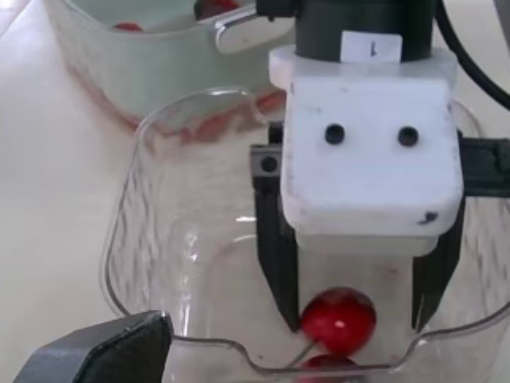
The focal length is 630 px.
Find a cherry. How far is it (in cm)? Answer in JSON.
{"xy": [338, 317], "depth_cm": 25.7}
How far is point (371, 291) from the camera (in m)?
0.29
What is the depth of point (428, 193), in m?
0.15
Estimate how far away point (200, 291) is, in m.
0.29
